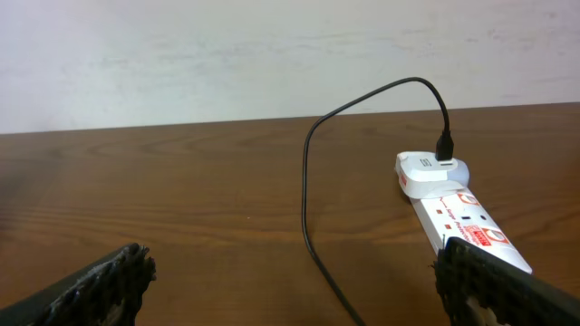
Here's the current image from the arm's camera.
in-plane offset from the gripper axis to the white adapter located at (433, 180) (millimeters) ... right by 158; down by 80
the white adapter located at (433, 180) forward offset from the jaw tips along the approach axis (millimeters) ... 211
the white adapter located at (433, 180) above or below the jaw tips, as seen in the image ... above
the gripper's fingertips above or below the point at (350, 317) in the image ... above
